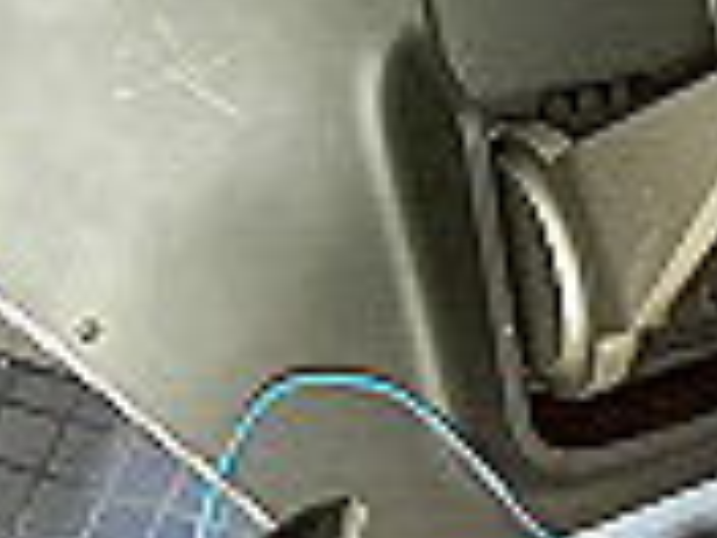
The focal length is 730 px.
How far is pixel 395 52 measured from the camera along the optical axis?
1.114 feet

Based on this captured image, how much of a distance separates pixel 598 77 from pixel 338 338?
203mm

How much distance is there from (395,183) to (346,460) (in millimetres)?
135

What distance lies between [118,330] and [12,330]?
46 millimetres

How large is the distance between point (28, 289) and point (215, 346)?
8.0 cm

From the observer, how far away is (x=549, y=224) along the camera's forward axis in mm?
287

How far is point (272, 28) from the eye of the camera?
0.336 meters

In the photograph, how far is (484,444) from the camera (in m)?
0.361

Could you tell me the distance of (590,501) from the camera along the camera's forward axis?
1.245 ft

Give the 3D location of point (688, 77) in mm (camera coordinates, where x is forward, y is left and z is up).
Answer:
(401, -191, 111)

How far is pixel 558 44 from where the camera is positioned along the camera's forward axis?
38.8 cm

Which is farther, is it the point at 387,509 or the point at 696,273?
the point at 387,509

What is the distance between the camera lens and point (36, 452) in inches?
26.27

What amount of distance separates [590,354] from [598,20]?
8.02 inches

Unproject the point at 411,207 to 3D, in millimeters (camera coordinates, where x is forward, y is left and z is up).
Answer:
(343, -25, 29)

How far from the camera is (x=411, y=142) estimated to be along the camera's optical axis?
0.336 meters

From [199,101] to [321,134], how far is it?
0.180 ft

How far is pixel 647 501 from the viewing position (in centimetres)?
38.9

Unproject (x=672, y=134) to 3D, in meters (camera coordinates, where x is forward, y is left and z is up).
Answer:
(0.244, -0.110, 0.047)

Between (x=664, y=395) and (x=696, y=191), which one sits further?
(x=664, y=395)

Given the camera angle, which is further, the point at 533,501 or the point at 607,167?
the point at 533,501
